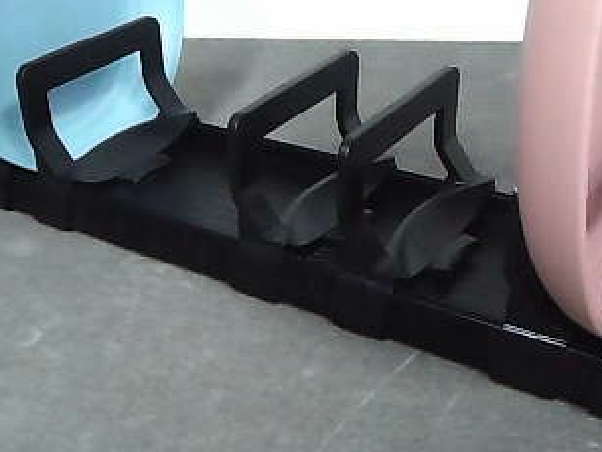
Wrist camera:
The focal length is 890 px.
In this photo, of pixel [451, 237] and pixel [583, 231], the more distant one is pixel [451, 237].
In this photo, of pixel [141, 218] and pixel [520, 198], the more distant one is pixel [141, 218].
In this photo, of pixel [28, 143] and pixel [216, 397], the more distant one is pixel [28, 143].
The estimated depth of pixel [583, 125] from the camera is 256 mm.
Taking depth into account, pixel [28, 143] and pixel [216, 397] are 192 mm apart.
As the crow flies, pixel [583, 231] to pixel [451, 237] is 142 mm.
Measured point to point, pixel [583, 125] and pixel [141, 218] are 220 mm apart.
